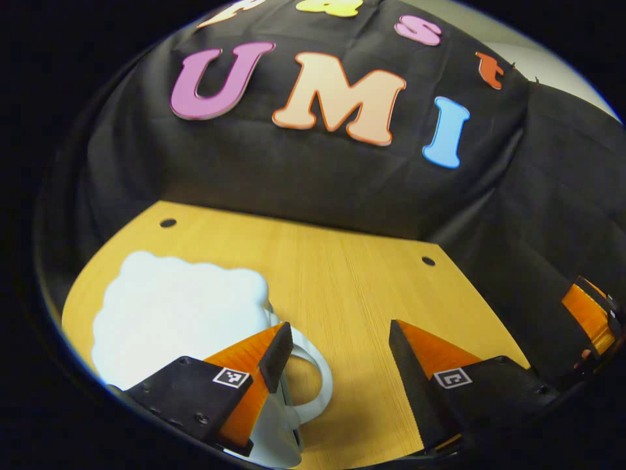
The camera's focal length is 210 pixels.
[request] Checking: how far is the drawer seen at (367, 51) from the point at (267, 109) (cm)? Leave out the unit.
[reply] Drawer not found
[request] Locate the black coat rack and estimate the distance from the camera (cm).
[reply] No black coat rack in view
